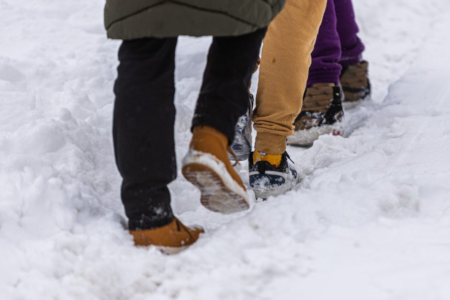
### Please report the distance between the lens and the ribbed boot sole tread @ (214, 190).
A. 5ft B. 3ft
A

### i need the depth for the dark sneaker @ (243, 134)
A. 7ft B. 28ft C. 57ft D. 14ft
A

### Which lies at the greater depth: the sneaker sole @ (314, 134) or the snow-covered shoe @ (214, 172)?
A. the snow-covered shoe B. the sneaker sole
B

